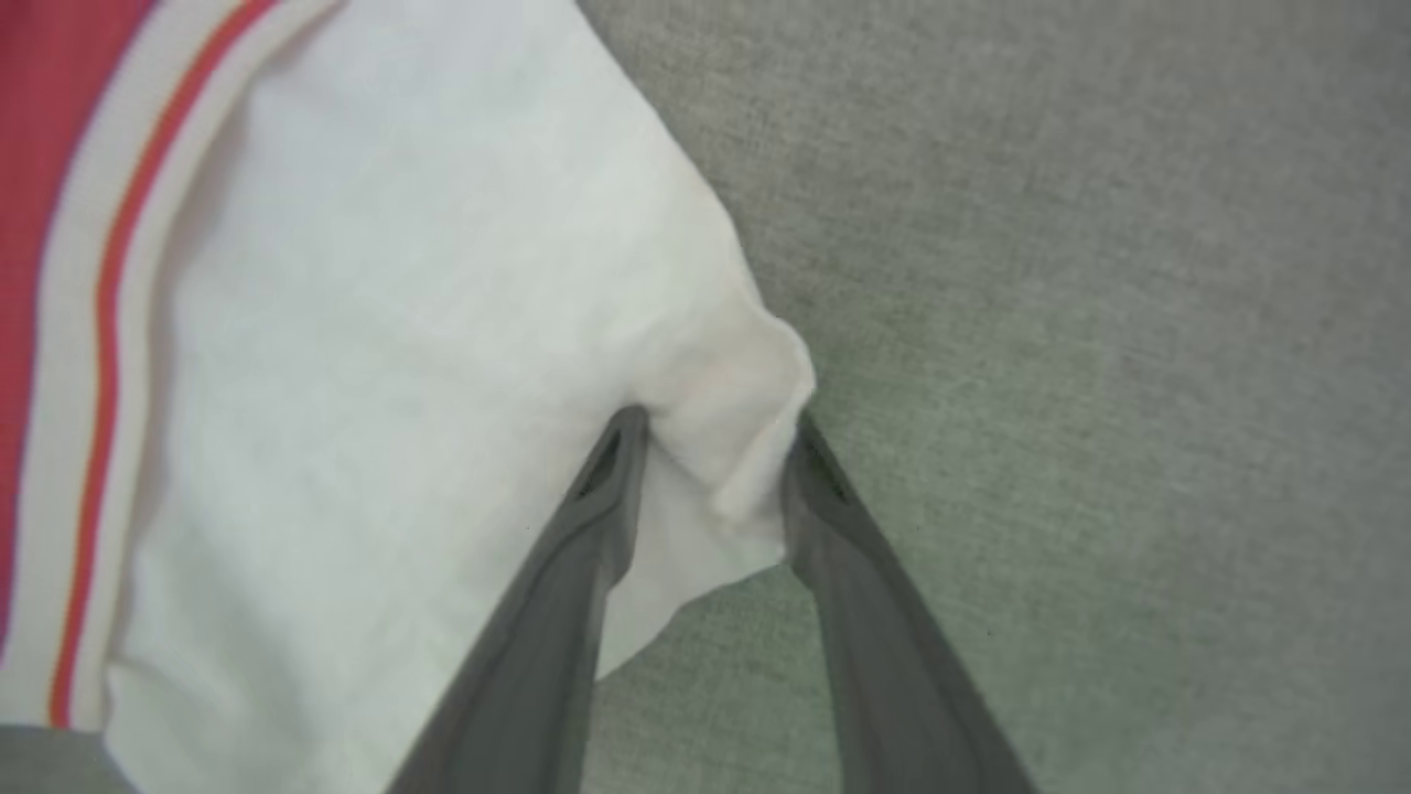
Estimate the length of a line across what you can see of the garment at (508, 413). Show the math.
Physical size ~ 12.1 cm
Edge pixels: (119, 372), (788, 444)
Apparent size = sqrt((788 - 119)**2 + (444 - 372)**2) = 673 px
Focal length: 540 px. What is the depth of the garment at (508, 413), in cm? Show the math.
Depth = focal length * physical size / apparent size = 540 * 12.1 / 673 = 9.7 cm
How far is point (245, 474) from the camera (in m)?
0.10
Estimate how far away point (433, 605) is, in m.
0.10
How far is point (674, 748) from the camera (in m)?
0.11
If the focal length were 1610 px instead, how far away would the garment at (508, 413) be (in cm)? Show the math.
Depth = focal length * physical size / apparent size = 1610 * 12.1 / 673 = 28.9 cm
